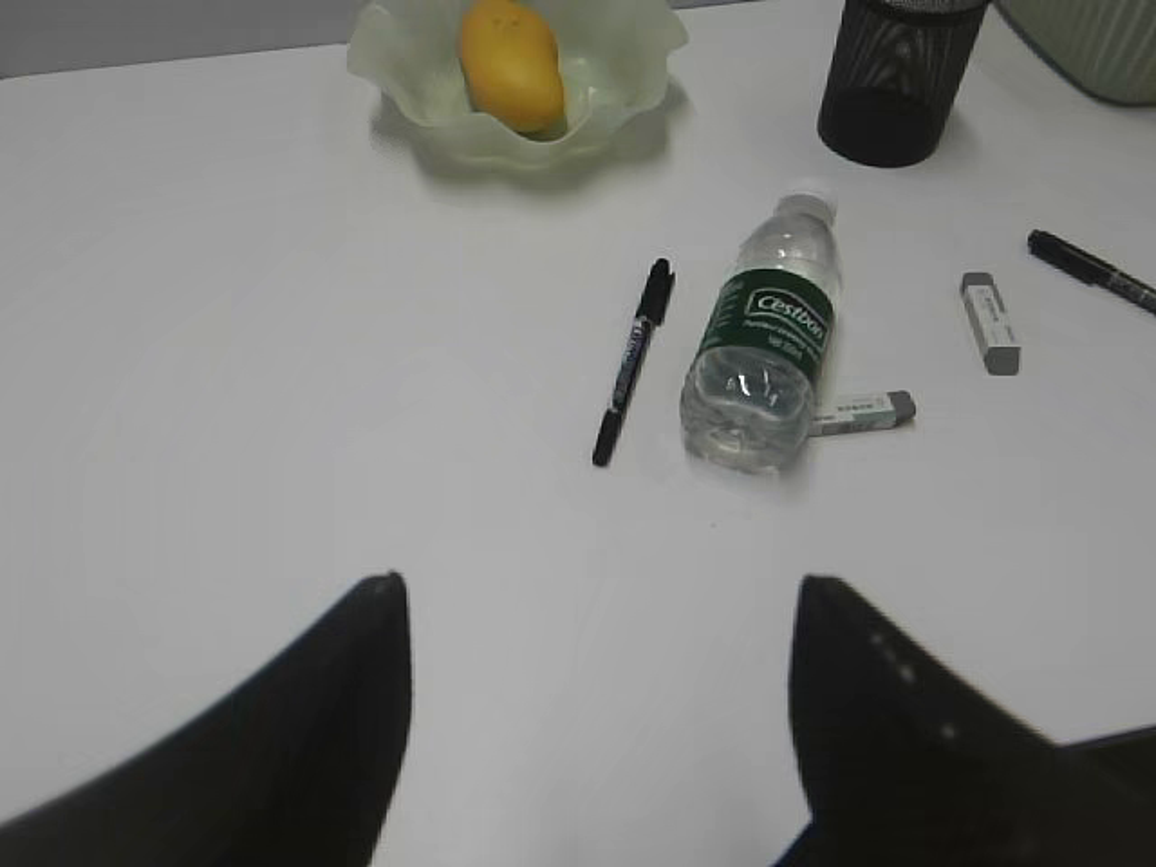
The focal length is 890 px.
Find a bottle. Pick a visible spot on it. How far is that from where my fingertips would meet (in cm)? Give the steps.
Where the fingertips would meet: pixel (595, 635), depth ≈ 12.0 cm
Bottle: pixel (748, 389), depth ≈ 38.7 cm
Forward = object depth − fingertip depth = 38.7 − 12.0 = 26.7 cm
Right of the fingertips ≈ 7.2 cm
Down from the fingertips ≈ -3.7 cm
Distance = √(forward² + right² + down²) = √(26.7² + 7.2² + (-3.7)²) = 27.9 cm
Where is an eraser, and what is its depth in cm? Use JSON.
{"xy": [988, 320], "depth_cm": 46.4}
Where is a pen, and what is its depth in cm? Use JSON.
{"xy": [656, 297], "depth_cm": 48.0}
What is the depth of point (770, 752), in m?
0.338
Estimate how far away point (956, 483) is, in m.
0.414
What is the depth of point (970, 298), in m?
0.476
